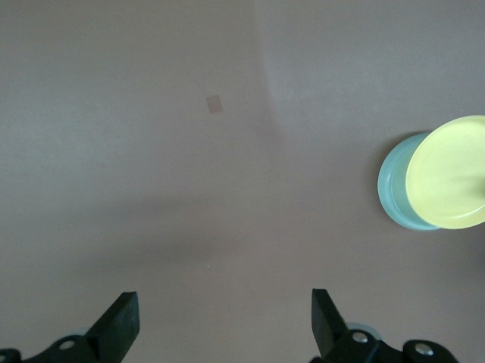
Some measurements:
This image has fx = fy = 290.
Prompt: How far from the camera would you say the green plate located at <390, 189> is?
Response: 51.3 cm.

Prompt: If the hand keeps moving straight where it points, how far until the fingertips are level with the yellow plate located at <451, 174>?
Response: 29.6 cm.

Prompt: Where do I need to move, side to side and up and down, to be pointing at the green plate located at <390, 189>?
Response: Right by 26.6 cm, then up by 2.3 cm.

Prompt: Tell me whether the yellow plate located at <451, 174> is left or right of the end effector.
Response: Right.

